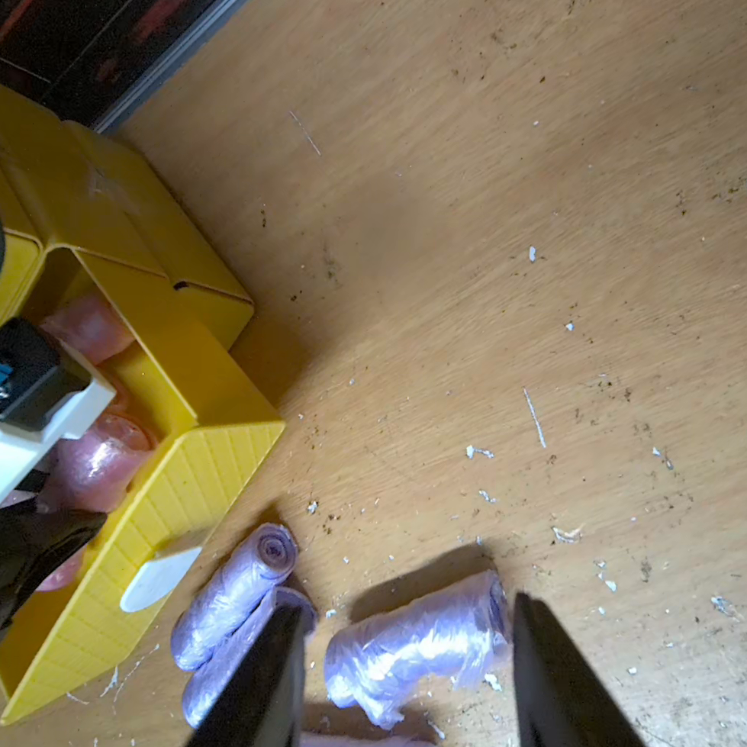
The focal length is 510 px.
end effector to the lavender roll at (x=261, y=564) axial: 0.163 m.
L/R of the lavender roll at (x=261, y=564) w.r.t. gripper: Left.
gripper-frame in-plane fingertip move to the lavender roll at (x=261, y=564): Left by 0.085 m and down by 0.171 m.
